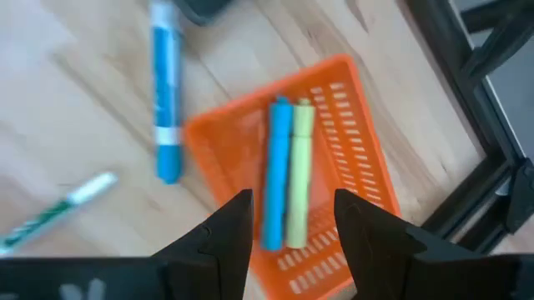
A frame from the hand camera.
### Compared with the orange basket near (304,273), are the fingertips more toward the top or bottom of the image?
top

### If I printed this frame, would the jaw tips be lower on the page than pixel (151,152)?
yes

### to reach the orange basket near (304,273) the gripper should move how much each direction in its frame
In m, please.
right 0.018, down 0.108 and forward 0.069

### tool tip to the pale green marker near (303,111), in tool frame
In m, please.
right 0.016, up 0.012 and forward 0.107

